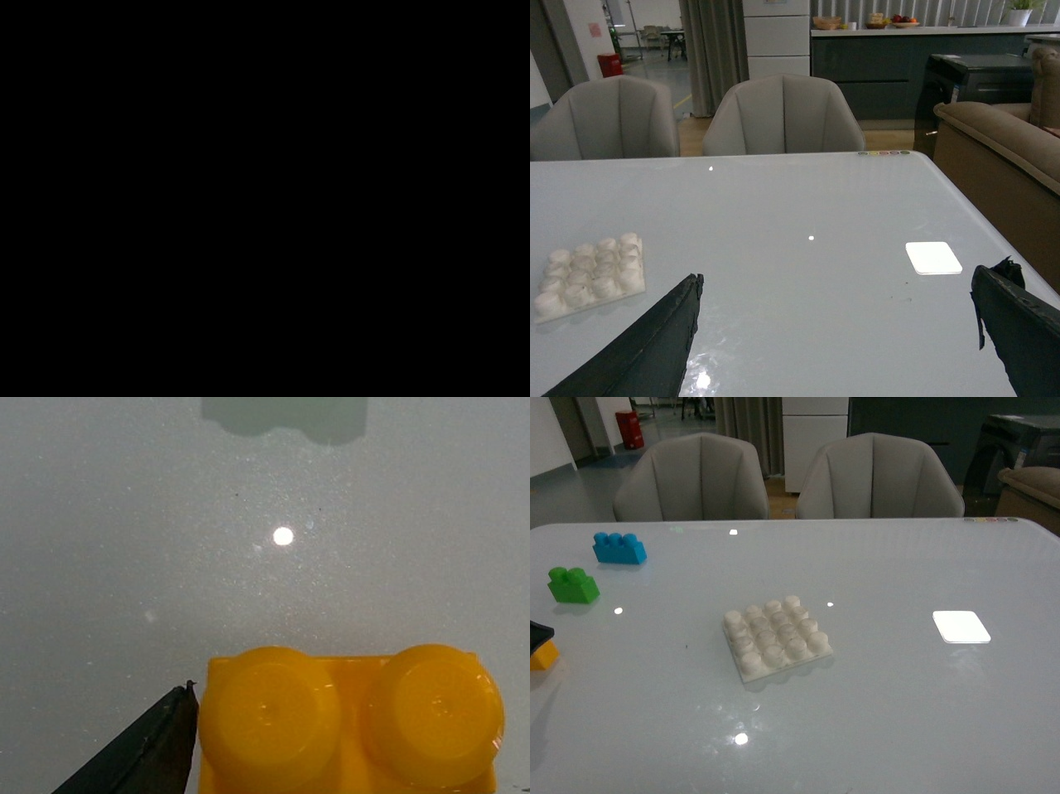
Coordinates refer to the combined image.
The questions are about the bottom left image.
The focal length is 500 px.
Query: Distance, please: fingertips to the yellow block at (x=347, y=722). Roughly is fine.
Result: roughly 0.01 metres
